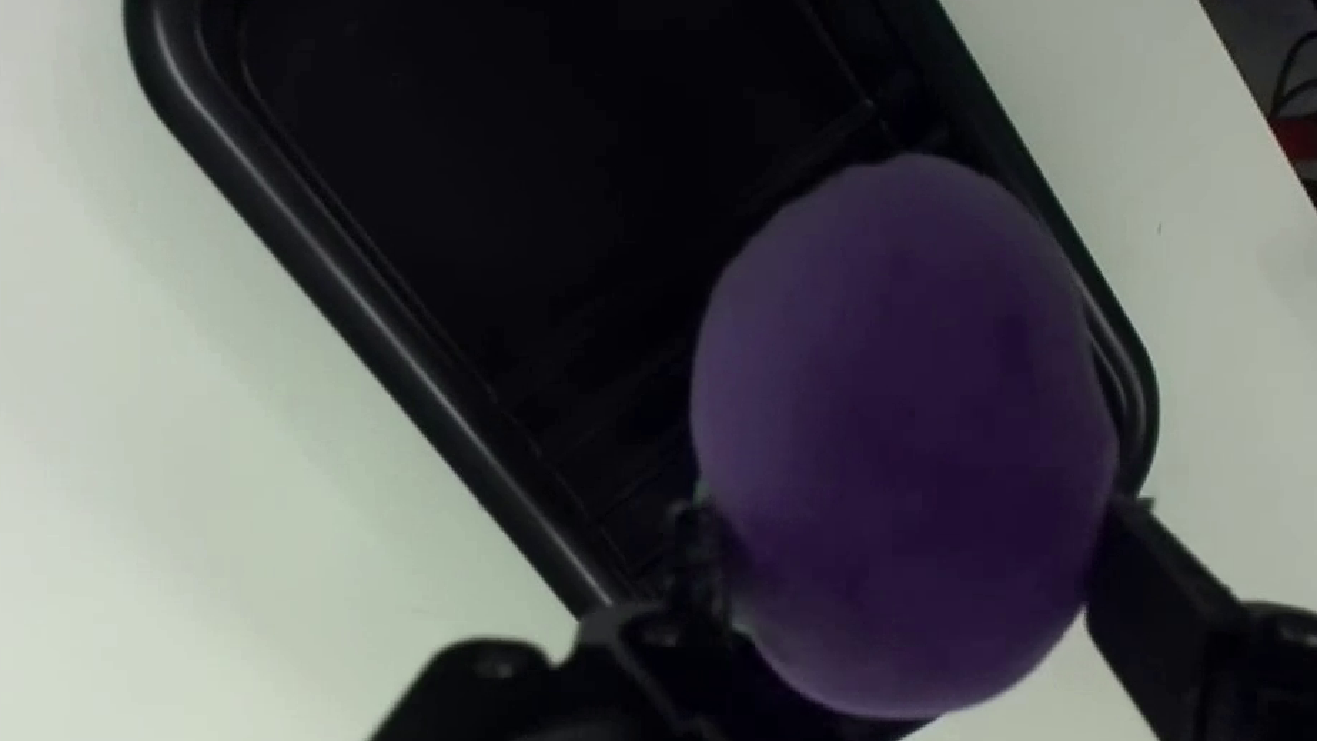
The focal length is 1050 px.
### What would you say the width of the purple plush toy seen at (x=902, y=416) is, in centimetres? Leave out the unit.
7

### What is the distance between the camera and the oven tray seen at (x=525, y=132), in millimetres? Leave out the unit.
242

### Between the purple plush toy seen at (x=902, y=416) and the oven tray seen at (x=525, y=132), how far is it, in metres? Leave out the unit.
0.13

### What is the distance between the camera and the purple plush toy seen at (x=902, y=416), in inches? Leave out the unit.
6

